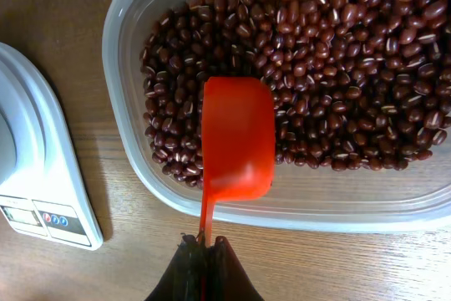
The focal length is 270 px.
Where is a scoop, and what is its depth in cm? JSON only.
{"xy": [239, 116], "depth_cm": 10.4}
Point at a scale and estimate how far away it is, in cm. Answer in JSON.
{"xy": [42, 201], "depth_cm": 29.2}
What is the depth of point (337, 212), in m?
0.185
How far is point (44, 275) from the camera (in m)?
0.395
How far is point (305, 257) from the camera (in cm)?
20.8
